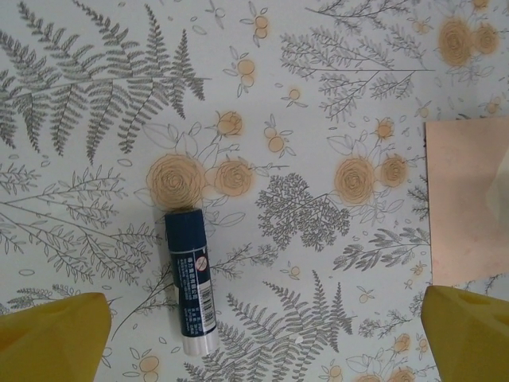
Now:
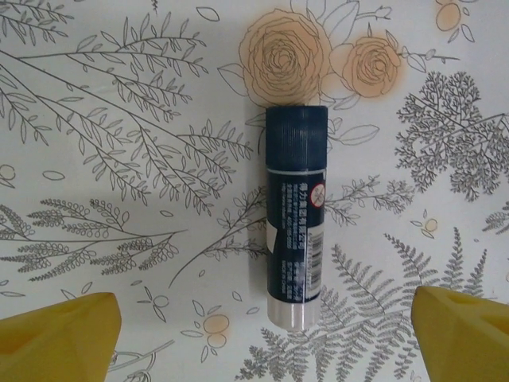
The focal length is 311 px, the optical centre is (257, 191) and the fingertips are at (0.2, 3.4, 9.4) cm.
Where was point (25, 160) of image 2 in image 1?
[7, 265]
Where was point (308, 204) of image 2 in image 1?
[195, 270]
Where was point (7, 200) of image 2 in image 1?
out of view
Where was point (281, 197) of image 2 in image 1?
[178, 268]
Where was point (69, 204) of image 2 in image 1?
[37, 290]
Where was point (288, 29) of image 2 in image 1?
[176, 164]
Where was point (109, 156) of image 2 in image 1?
[65, 254]
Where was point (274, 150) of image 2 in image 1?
[172, 239]
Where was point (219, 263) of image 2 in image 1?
[146, 317]
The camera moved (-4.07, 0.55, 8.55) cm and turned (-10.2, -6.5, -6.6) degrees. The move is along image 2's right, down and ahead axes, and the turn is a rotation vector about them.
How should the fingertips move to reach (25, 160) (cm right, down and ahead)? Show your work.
Same point in image 1: (7, 265)
Lens distortion: small
Without the rotation = (7, 265) rotated by (10.2, 6.5, 6.6) degrees = (61, 181)
Parallax in x = 61 - 25 = 36 px
Pixels from centre = 61 - 257 = -196 px
Depth = (focal length * move right - pixels from centre * move ahead) / parallax = (311 * (-4.07) - (-196) * 8.55) / 36 = (-1265.77 - (-1675.8)) / 36 = 410.03 / 36 = 11.4 cm
Right of the camera = (x - centre x) * depth / focal length = (25 - 257) * 11.4 / 311 = -8.5 cm
Down from the camera = (y - centre y) * depth / focal length = (160 - 191) * 11.4 / 311 = -1.1 cm
Offset = (right, down, depth) - fingertips = (-8.5, -1.1, 11.4) - (0.2, 3.4, 9.4) = (-8.7, -4.5, 2.0) cm
Would the fingertips close on that exact spot? no
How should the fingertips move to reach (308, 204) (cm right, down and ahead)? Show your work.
Same point in image 1: (195, 270)
Lens distortion: small
Without the rotation = (195, 270) rotated by (10.2, 6.5, 6.6) degrees = (227, 207)
Parallax in x = 227 - 308 = -81 px
Pixels from centre = 227 - 257 = -30 px
Depth = (focal length * move right - pixels from centre * move ahead) / parallax = (311 * (-4.07) - (-30) * 8.55) / (-81) = (-1265.77 - (-256.5)) / (-81) = -1009.27 / (-81) = 12.5 cm
Right of the camera = (x - centre x) * depth / focal length = (308 - 257) * 12.5 / 311 = 2.0 cm
Down from the camera = (y - centre y) * depth / focal length = (204 - 191) * 12.5 / 311 = 0.5 cm
Offset = (right, down, depth) - fingertips = (2.0, 0.5, 12.5) - (0.2, 3.4, 9.4) = (1.8, -2.9, 3.1) cm
Would the fingertips close on that exact spot? no
